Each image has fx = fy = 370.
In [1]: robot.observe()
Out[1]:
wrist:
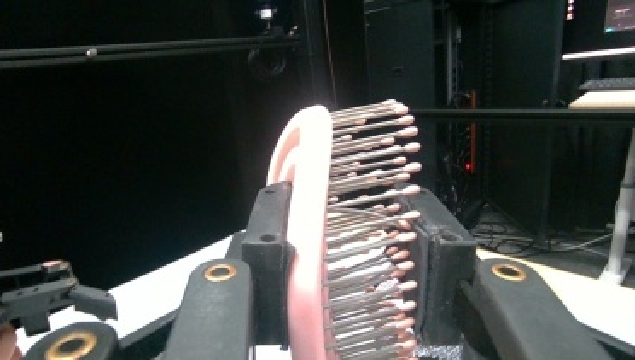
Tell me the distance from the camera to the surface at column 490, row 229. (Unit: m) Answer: 1.88 m
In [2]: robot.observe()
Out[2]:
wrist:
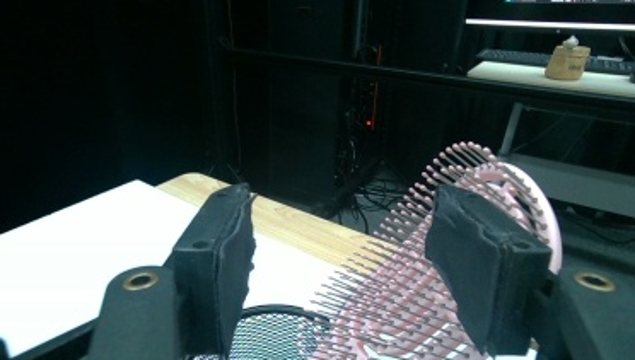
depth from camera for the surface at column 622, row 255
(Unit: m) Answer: 1.52 m
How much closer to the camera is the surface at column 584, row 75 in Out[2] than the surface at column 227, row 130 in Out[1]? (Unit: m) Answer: 0.32 m
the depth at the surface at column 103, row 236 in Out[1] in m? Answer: 1.11 m
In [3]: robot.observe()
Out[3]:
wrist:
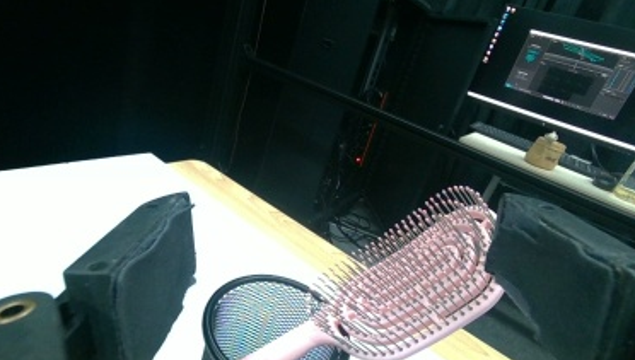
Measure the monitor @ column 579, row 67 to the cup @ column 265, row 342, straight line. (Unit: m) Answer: 1.48 m
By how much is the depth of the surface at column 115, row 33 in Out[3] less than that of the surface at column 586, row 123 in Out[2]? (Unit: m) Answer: 0.31 m
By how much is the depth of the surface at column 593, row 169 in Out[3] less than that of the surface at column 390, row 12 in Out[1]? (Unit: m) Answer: 0.24 m
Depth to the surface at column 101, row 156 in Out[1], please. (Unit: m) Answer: 1.07 m
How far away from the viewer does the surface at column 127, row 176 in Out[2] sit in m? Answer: 1.29 m
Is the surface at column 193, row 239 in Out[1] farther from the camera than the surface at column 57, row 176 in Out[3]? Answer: Yes
